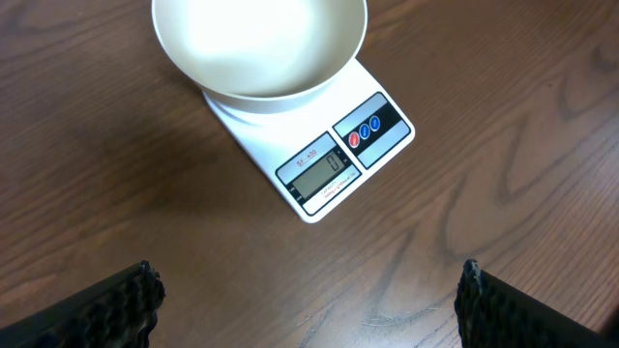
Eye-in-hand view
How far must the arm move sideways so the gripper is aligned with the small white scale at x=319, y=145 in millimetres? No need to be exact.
right: 8

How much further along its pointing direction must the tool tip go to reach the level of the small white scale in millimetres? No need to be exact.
217

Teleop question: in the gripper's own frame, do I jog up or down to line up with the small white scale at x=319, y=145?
down

